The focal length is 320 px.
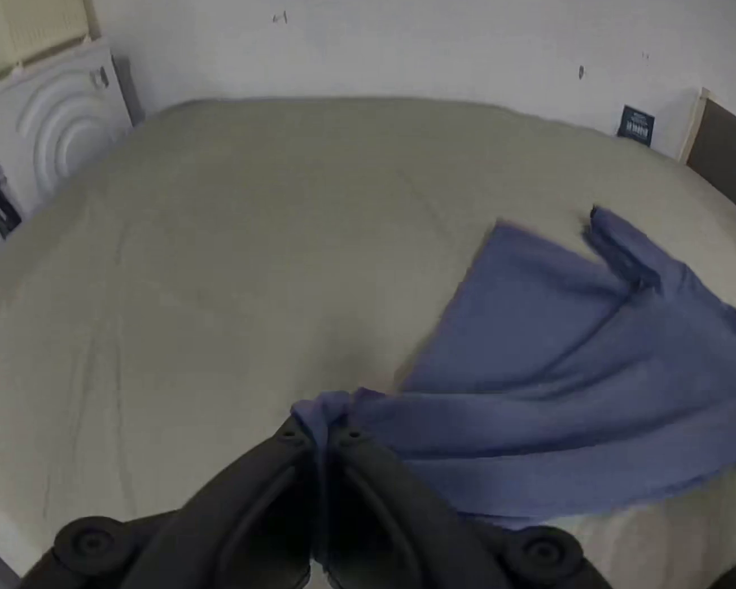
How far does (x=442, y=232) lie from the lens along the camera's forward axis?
367 millimetres

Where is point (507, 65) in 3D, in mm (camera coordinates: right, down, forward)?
(463, -698, 777)

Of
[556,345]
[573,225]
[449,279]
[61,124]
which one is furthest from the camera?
[61,124]

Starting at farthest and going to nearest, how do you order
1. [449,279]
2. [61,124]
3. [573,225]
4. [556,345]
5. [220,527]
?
[61,124], [573,225], [449,279], [556,345], [220,527]

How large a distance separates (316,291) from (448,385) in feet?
0.483

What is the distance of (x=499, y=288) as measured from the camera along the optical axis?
29.9 cm

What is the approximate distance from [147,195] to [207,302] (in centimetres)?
29.9

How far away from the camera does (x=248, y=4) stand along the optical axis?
26.06 inches

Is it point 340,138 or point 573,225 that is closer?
point 573,225

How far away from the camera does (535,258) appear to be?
318mm

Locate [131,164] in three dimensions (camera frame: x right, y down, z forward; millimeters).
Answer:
(-496, -279, 517)

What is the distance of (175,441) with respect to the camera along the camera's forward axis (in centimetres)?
19.9

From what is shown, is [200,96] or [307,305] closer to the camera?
[307,305]

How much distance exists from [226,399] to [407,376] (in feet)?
0.473

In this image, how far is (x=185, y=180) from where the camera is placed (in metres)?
0.450

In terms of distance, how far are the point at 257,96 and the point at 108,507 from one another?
1135mm

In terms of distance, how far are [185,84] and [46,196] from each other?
2.069ft

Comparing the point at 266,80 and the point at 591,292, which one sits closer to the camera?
the point at 591,292

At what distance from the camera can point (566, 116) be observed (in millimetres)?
862

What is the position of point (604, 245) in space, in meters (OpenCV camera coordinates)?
(0.323, -0.062, 0.360)

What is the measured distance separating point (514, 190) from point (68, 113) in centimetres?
113.7

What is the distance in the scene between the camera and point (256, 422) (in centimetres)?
21.6

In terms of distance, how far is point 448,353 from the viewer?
257 mm
